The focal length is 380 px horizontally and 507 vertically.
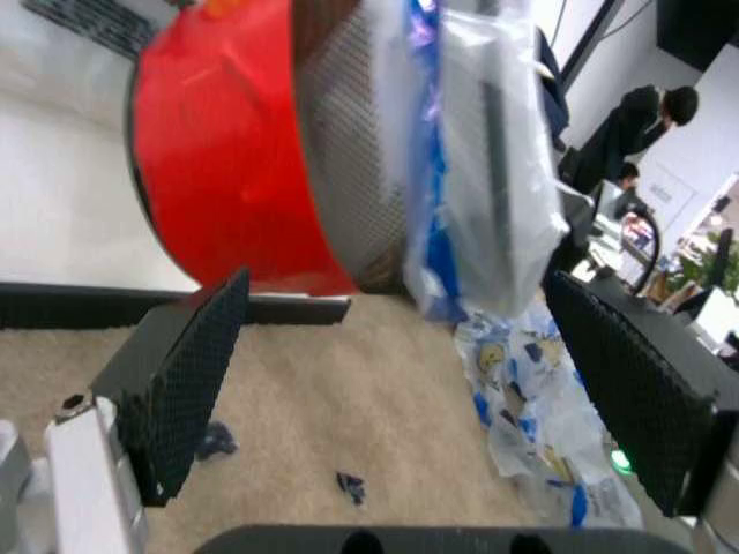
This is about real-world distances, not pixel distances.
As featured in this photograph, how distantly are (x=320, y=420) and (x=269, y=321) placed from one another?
17.3 centimetres

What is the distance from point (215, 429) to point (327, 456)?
181 mm

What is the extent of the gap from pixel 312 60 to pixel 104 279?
0.430 metres

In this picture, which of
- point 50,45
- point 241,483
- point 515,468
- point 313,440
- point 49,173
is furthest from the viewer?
point 515,468

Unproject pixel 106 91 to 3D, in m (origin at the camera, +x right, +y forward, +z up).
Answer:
(-0.247, 0.352, 0.134)

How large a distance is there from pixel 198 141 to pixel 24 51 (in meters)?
0.196

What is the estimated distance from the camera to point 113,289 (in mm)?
480

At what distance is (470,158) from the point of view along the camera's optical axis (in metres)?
0.174

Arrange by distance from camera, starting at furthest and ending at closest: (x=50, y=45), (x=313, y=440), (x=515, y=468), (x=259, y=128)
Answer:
(x=515, y=468) → (x=313, y=440) → (x=50, y=45) → (x=259, y=128)

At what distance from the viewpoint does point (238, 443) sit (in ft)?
1.705

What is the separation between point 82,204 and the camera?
1.330ft

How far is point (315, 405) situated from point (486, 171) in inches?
21.37

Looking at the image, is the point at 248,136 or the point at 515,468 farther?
the point at 515,468

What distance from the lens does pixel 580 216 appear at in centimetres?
29.9

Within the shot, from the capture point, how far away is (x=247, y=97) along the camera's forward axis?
0.211m

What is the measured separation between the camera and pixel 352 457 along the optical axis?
2.075 feet

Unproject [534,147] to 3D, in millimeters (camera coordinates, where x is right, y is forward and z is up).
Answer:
(75, 167, 45)

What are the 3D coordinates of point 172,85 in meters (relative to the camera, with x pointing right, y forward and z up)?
(-0.129, 0.246, 0.097)

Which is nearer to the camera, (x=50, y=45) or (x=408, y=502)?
(x=50, y=45)

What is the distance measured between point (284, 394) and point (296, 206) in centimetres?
46.6

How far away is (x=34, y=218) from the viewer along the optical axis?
15.15 inches

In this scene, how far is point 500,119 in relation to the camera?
16.4cm

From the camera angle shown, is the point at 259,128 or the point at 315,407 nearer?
the point at 259,128
